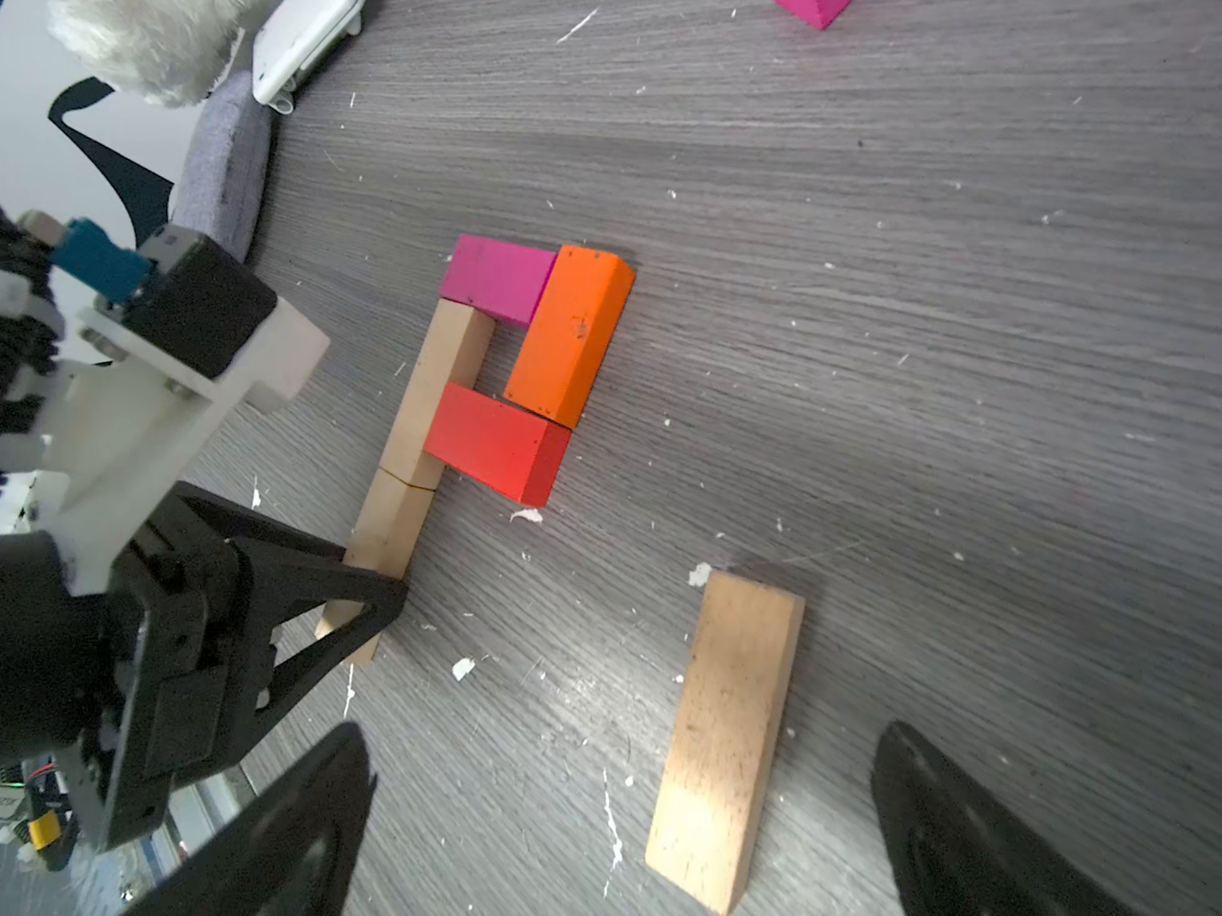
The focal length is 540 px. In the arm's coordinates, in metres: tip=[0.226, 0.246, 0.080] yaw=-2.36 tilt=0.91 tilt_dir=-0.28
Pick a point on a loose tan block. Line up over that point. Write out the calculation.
Loose tan block: pixel (731, 729)
Where the gripper would land: (740, 707)
Offset right in the image ~ -0.003 m
Offset up in the image ~ -0.006 m
Image right, in the arm's axes = (cos(yaw), sin(yaw)) = (cos(-2.36), sin(-2.36)) = (-0.710, -0.704)
Image up, in the arm's axes = (-sin(yaw), cos(yaw)) = (0.704, -0.710)
Move = offset right * image right + offset up * image up = -0.003 * (-0.710, -0.704) + (-0.006) * (0.704, -0.710) = (-0.002, 0.006) m
New position = tip + move = (0.226, 0.246) + (-0.002, 0.006) = (0.224, 0.252) m
Distance to move = sqrt((-0.002)**2 + 0.006**2) = 0.006 m
Lined up to begin with (within 0.02 m)? 0.006 < 0.02, so yes
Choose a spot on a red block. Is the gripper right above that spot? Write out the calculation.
Red block: pixel (497, 448)
Where the gripper would land: (740, 707)
Offset right in the image ~ -0.091 m
Offset up in the image ~ 0.076 m
Image right, in the arm's axes = (cos(yaw), sin(yaw)) = (cos(-2.36), sin(-2.36)) = (-0.710, -0.704)
Image up, in the arm's axes = (-sin(yaw), cos(yaw)) = (0.704, -0.710)
Move = offset right * image right + offset up * image up = -0.091 * (-0.710, -0.704) + 0.076 * (0.704, -0.710) = (0.118, 0.010) m
New position = tip + move = (0.226, 0.246) + (0.118, 0.010) = (0.344, 0.256) m
Distance to move = sqrt(0.118**2 + 0.010**2) = 0.118 m
Lined up (within 0.02 m)? 0.118 >= 0.02, so no
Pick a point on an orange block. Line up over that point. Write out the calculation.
Orange block: pixel (573, 335)
Where the gripper would land: (740, 707)
Offset right in the image ~ -0.056 m
Offset up in the image ~ 0.111 m
Image right, in the arm's axes = (cos(yaw), sin(yaw)) = (cos(-2.36), sin(-2.36)) = (-0.710, -0.704)
Image up, in the arm's axes = (-sin(yaw), cos(yaw)) = (0.704, -0.710)
Move = offset right * image right + offset up * image up = -0.056 * (-0.710, -0.704) + 0.111 * (0.704, -0.710) = (0.118, -0.039) m
New position = tip + move = (0.226, 0.246) + (0.118, -0.039) = (0.344, 0.207) m
Distance to move = sqrt(0.118**2 + (-0.039)**2) = 0.124 m
Lined up to begin with (within 0.02 m)? 0.124 >= 0.02, so no
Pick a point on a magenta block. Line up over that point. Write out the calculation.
Magenta block: pixel (501, 276)
Where the gripper would land: (740, 707)
Offset right in the image ~ -0.092 m
Offset up in the image ~ 0.144 m
Image right, in the arm's axes = (cos(yaw), sin(yaw)) = (cos(-2.36), sin(-2.36)) = (-0.710, -0.704)
Image up, in the arm's axes = (-sin(yaw), cos(yaw)) = (0.704, -0.710)
Move = offset right * image right + offset up * image up = -0.092 * (-0.710, -0.704) + 0.144 * (0.704, -0.710) = (0.167, -0.037) m
New position = tip + move = (0.226, 0.246) + (0.167, -0.037) = (0.393, 0.209) m
Distance to move = sqrt(0.167**2 + (-0.037)**2) = 0.171 m
Lined up to begin with (within 0.02 m)? 0.171 >= 0.02, so no
